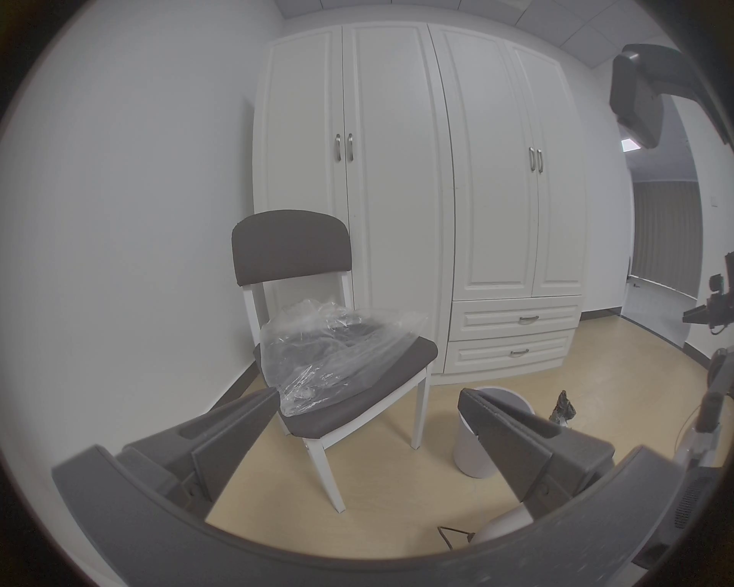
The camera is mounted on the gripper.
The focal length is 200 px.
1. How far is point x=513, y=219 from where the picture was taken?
Approximately 658 mm.
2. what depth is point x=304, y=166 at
Point x=304, y=166 sits about 659 mm away.
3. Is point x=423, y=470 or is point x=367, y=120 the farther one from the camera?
The more distant is point x=367, y=120.
